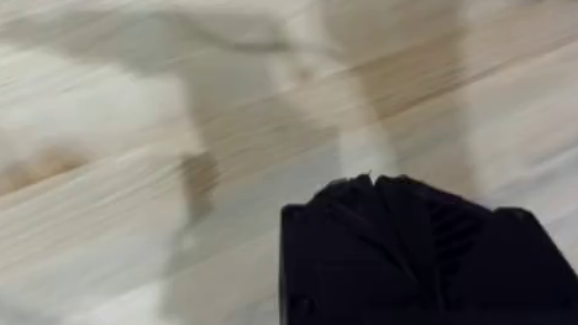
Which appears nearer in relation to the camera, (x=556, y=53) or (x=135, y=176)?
(x=135, y=176)

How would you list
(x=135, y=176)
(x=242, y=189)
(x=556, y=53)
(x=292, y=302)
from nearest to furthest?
(x=292, y=302), (x=135, y=176), (x=242, y=189), (x=556, y=53)

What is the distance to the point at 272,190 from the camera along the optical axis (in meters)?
0.322

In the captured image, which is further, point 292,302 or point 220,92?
point 220,92

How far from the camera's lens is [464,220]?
166 millimetres

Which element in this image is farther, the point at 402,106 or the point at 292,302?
the point at 402,106

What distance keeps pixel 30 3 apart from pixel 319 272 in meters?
0.234

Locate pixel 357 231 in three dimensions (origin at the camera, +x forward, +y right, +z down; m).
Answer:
(0.158, 0.024, 0.024)

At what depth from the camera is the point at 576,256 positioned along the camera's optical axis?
0.427 m

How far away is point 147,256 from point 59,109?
110 millimetres

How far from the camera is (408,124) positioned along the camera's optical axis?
1.147ft

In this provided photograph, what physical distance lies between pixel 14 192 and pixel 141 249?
0.085 metres

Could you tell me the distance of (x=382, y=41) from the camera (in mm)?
333

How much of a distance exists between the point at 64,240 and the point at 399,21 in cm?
27.8

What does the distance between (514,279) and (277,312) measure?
8.99 inches

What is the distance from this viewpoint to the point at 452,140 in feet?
1.197

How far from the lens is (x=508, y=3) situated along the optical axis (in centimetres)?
36.5

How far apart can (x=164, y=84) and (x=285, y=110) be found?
0.084 m

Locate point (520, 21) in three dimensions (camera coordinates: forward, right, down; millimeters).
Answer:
(371, 188, -114)

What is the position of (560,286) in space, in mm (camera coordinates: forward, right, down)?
(137, 80, 36)

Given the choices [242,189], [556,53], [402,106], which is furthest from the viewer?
[556,53]

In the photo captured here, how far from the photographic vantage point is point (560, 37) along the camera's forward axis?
38.7 cm

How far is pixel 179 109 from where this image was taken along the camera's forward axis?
11.49 inches
